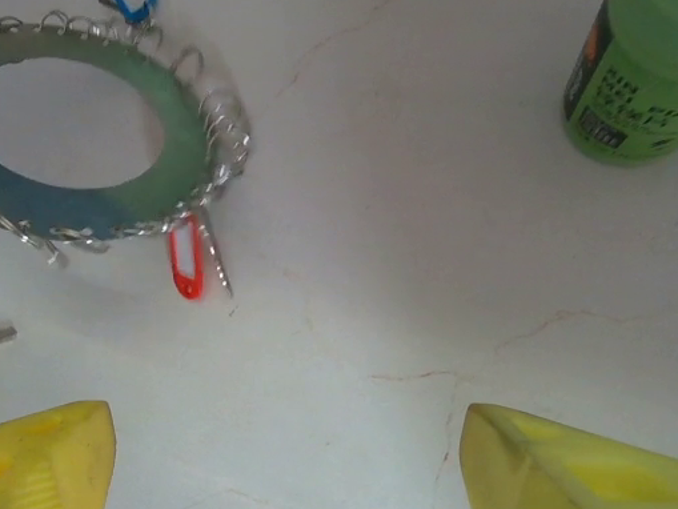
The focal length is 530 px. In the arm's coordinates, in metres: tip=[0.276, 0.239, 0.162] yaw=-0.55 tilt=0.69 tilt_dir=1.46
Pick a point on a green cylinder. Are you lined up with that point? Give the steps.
Green cylinder: pixel (637, 93)
Going straight down, the gripper lands at: (397, 365)
Error right in the picture ≈ 0.080 m
Error up in the picture ≈ 0.085 m
Picture right, in the arm's axes = (cos(yaw), sin(yaw)) = (cos(-0.55), sin(-0.55)) = (0.853, -0.523)
Picture up, in the arm's axes = (-sin(yaw), cos(yaw)) = (0.523, 0.853)
Move = error right × picture right + error up × picture up = 0.080 × (0.853, -0.523) + 0.085 × (0.523, 0.853) = (0.113, 0.031) m
New position = tip + move = (0.276, 0.239) + (0.113, 0.031) = (0.389, 0.270) m
Length of the move = √(0.113² + 0.031²) = 0.117 m
Lined up (within 0.02 m)? 0.117 ≥ 0.02, so no
